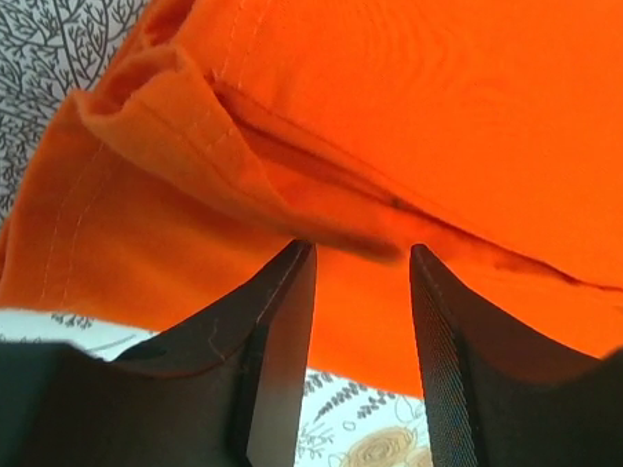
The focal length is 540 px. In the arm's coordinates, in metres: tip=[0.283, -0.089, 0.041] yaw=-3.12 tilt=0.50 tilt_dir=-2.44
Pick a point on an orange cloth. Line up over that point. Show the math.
Orange cloth: pixel (516, 64)
Where the gripper would land: (339, 226)
Offset right in the picture ≈ 0.061 m
Offset up in the picture ≈ 0.041 m
Picture right, in the arm's axes = (cos(yaw), sin(yaw)) = (cos(-3.12), sin(-3.12)) = (-1.000, -0.022)
Picture up, in the arm's axes = (-sin(yaw), cos(yaw)) = (0.022, -1.000)
Move = offset right * picture right + offset up * picture up = 0.061 * (-1.000, -0.022) + 0.041 * (0.022, -1.000) = (-0.060, -0.042) m
Goal = tip + move = (0.283, -0.089) + (-0.060, -0.042) = (0.223, -0.131) m
Length of the move = sqrt((-0.060)^2 + (-0.042)^2) = 0.073 m
Lined up to begin with (within 0.02 m)? 0.073 >= 0.02, so no
